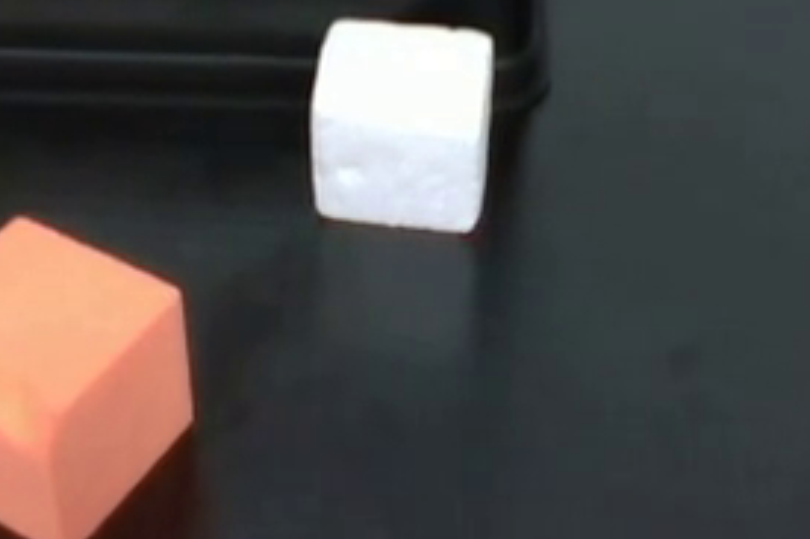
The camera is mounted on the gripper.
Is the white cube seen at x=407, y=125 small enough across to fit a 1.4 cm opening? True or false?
False
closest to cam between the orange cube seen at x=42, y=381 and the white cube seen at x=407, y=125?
The orange cube
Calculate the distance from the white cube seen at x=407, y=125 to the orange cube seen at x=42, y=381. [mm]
85 mm
